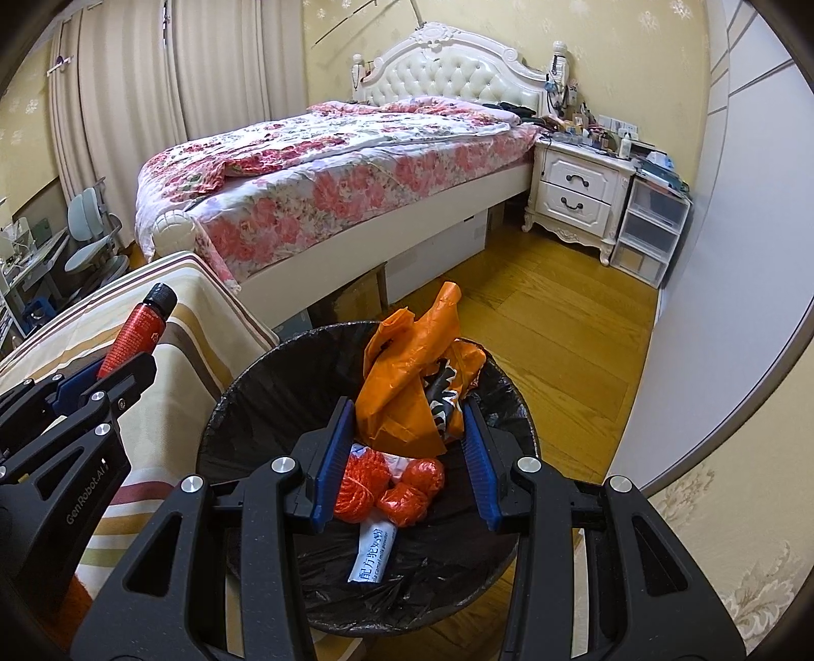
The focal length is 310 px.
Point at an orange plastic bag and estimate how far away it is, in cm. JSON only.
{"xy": [419, 370], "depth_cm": 10.5}
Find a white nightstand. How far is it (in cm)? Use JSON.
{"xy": [578, 198], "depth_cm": 130.3}
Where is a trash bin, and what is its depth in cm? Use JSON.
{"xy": [445, 561], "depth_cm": 19.7}
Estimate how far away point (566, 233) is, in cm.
147.0
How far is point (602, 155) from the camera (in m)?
1.139
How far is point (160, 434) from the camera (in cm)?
14.4
